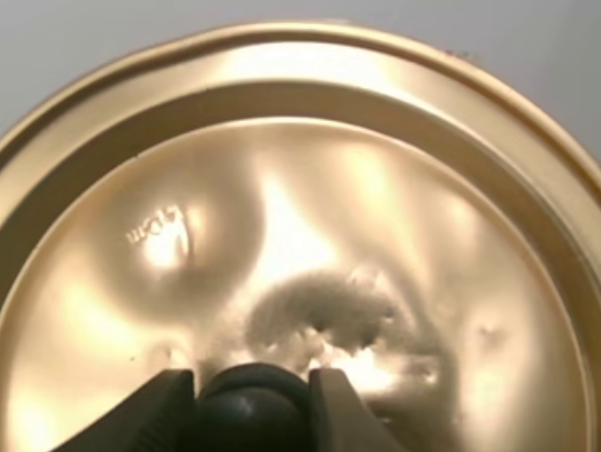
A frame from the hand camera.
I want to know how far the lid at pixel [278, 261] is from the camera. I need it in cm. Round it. 14 cm from the camera.
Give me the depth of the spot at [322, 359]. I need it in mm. 136 mm.
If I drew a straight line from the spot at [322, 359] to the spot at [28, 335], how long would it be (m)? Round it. It comes to 0.07 m.
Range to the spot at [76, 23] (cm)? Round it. Looks like 32 cm.
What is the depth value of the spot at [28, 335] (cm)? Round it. Somewhere near 15 cm.
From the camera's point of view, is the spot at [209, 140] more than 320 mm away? nope
